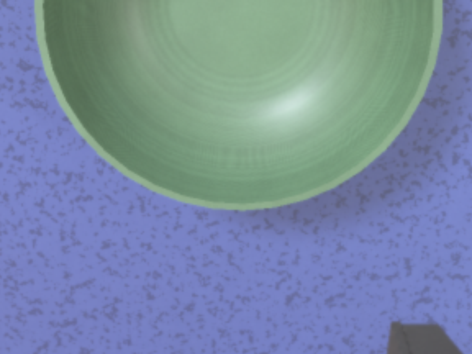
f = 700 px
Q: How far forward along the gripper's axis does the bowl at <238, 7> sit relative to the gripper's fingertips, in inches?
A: Projected onto the approach axis, the distance from the fingertips to the bowl at <238, 7> comes to 7.4 in.
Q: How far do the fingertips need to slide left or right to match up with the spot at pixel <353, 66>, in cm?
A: The left/right displacement of the spot at pixel <353, 66> relative to the tool tip is 5.5 cm to the right.
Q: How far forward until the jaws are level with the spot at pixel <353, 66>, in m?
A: Measured along the approach axis, the fingertips are short of the spot at pixel <353, 66> by 0.178 m.
